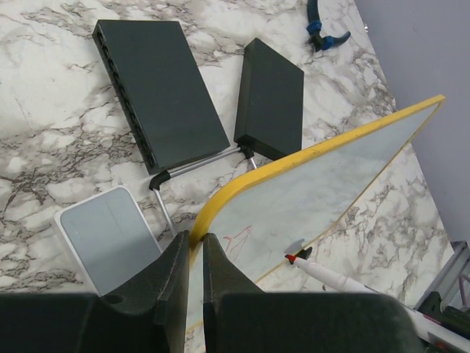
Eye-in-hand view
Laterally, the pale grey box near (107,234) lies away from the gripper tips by 8.3 cm left.
